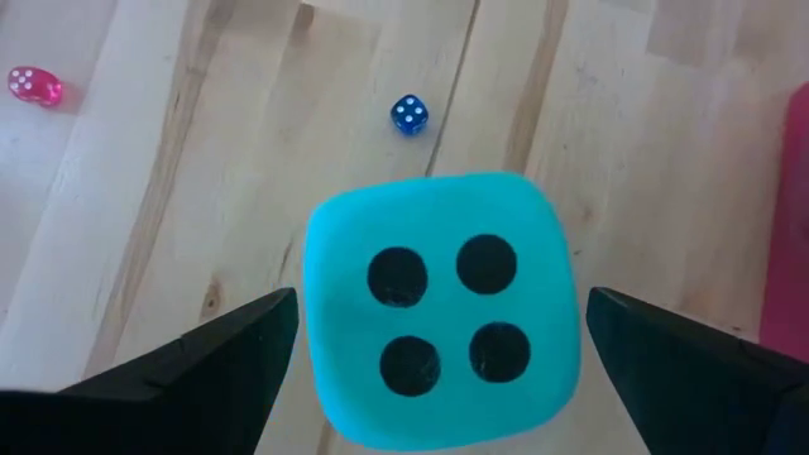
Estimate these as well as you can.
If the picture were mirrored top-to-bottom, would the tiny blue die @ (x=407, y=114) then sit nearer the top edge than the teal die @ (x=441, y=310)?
no
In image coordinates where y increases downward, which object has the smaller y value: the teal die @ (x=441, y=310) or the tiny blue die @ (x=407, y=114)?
the tiny blue die
